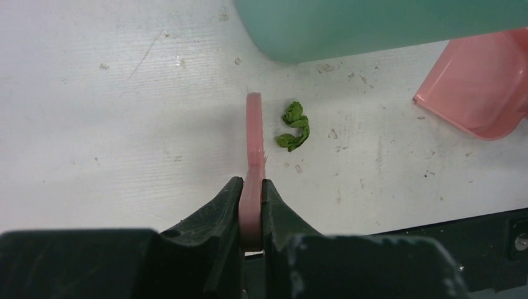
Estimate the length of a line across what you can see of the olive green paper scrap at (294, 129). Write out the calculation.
True span ≈ 5.4 cm
Opposite edges: (287, 150), (302, 106)
Span in the image = √((302 − 287)² + (150 − 106)²) = 46 px
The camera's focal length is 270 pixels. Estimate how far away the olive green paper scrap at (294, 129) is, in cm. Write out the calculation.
Distance from the camera = focal length × true span ÷ span in the image = 270 × 5.4 ÷ 46 = 31.7 cm
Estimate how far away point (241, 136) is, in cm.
31.3
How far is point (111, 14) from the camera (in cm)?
26.5
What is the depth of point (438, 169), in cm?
36.9
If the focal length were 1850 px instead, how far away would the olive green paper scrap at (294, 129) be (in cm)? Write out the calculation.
Distance from the camera = focal length × true span ÷ span in the image = 1850 × 5.4 ÷ 46 = 217.2 cm
